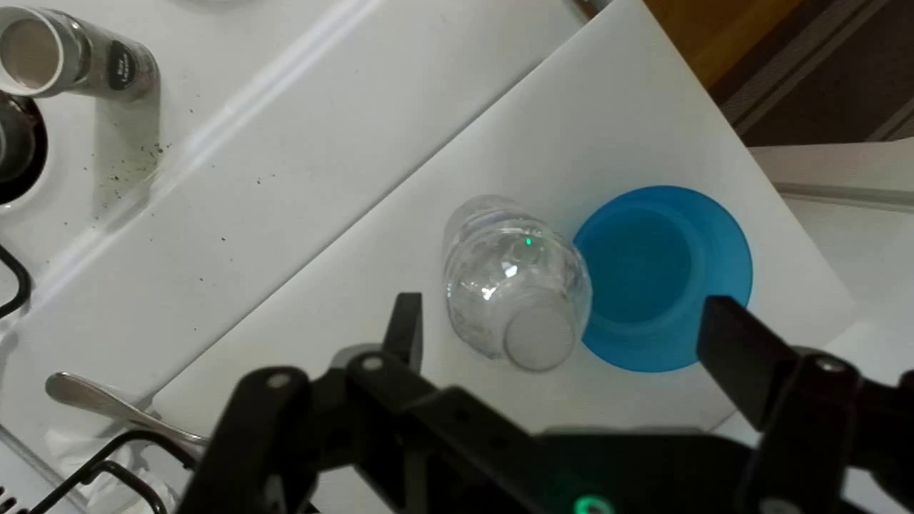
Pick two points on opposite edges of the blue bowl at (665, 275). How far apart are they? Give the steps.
Real size: about 12.2 cm
Opposite edges: (657, 186), (673, 370)
Size in pixels = sqrt((673 - 657)^2 + (370 - 186)^2) = 185 px
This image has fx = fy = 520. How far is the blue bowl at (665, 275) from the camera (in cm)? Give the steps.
Depth = focal length * real size / size in pixels = 520 * 12.2 / 185 = 34.3 cm
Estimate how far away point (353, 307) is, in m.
0.37
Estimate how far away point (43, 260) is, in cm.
38.1
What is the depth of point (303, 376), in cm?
11.0
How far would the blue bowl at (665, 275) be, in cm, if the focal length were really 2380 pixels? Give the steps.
Depth = focal length * real size / size in pixels = 2380 * 12.2 / 185 = 157.0 cm
